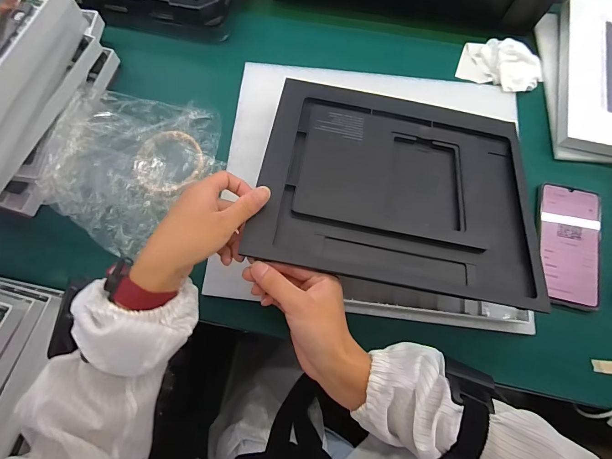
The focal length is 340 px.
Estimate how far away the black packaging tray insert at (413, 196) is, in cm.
37.7
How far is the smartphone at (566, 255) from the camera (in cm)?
41.6
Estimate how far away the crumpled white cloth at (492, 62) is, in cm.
48.7
